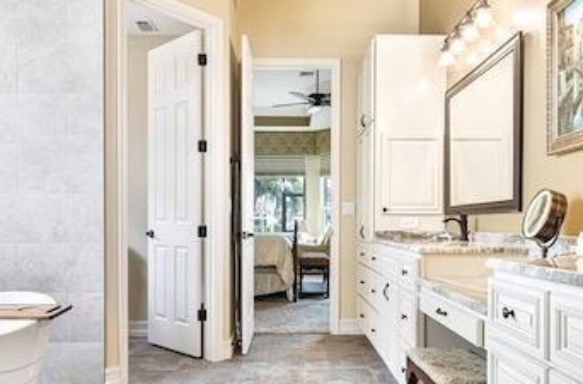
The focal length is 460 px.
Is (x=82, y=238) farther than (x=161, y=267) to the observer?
No

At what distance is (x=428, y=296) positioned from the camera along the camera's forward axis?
2.07 meters

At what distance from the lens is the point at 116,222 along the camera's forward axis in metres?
2.77

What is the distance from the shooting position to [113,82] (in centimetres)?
285

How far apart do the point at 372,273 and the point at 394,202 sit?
56 cm

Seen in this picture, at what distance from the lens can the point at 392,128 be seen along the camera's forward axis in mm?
3522

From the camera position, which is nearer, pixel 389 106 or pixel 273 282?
pixel 389 106

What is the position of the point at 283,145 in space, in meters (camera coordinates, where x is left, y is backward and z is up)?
(0.16, -9.23, 0.84)

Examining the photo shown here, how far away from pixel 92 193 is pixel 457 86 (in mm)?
2451

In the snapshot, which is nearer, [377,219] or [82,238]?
[82,238]

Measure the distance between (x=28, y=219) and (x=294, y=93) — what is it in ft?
15.5

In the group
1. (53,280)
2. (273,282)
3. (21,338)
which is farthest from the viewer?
(273,282)

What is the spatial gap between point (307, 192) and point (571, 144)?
24.0 ft

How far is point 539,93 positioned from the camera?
89.5 inches

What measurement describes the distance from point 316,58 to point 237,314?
232cm

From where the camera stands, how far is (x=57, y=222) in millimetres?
2669

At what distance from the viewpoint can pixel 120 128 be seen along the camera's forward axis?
2.87 metres

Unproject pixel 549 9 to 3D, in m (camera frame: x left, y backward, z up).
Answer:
(-1.12, -2.15, 0.77)

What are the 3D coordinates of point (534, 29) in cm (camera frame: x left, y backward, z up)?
(-114, -233, 74)

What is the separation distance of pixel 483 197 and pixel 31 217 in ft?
8.71

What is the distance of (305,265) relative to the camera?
6.32m

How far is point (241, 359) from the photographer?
3.29 m

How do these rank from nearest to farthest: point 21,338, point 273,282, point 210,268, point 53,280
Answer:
point 21,338 → point 53,280 → point 210,268 → point 273,282
